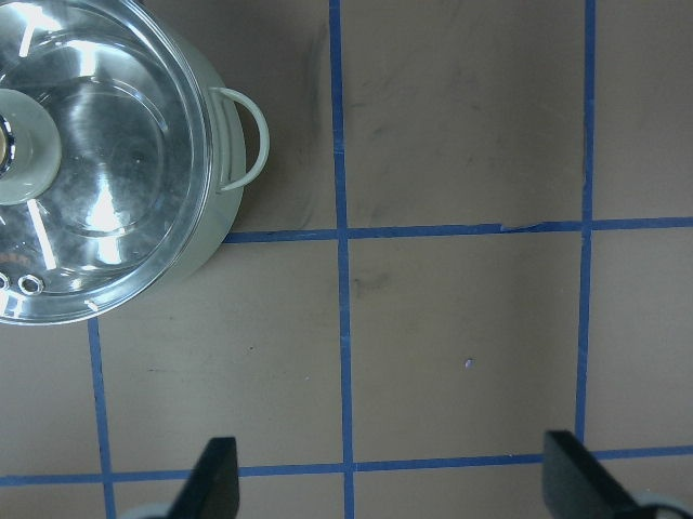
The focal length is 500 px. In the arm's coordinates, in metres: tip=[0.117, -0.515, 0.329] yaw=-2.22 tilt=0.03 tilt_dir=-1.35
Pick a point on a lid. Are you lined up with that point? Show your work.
Lid: at (104, 124)
Spot straight below the gripper: (356, 295)
Error right in the image ≈ -0.196 m
Error up in the image ≈ 0.149 m
Image right, in the arm's axes = (cos(yaw), sin(yaw)) = (cos(-2.22), sin(-2.22)) = (-0.605, -0.797)
Image up, in the arm's axes = (-sin(yaw), cos(yaw)) = (0.797, -0.605)
Move = error right * image right + error up * image up = -0.196 * (-0.605, -0.797) + 0.149 * (0.797, -0.605) = (0.237, 0.066) m
Goal = tip + move = (0.117, -0.515) + (0.237, 0.066) = (0.354, -0.449) m
Distance to move = sqrt(0.237^2 + 0.066^2) = 0.246 m
Lined up (within 0.02 m)? 0.246 >= 0.02, so no
